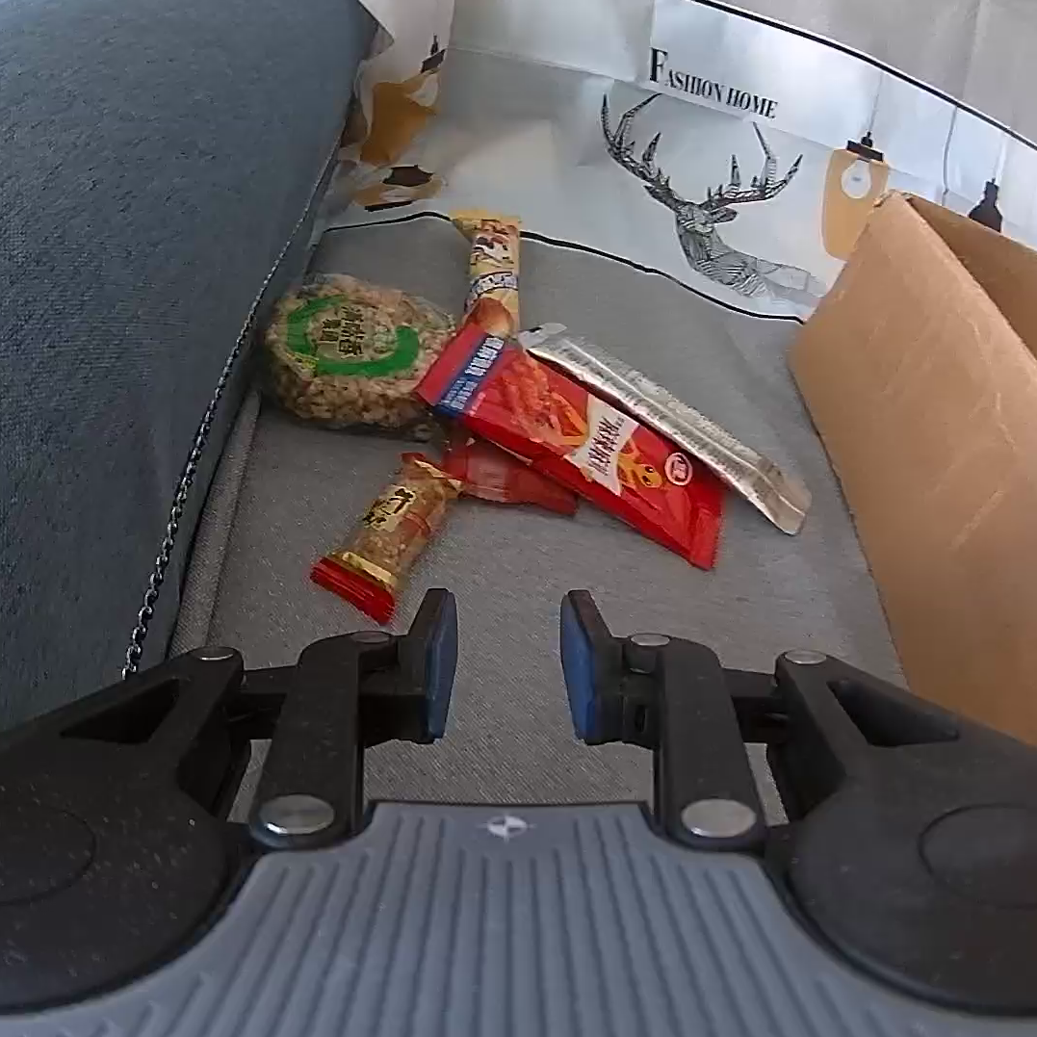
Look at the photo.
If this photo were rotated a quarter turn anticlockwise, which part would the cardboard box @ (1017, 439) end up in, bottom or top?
Top.

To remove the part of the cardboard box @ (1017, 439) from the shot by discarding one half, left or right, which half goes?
Right.

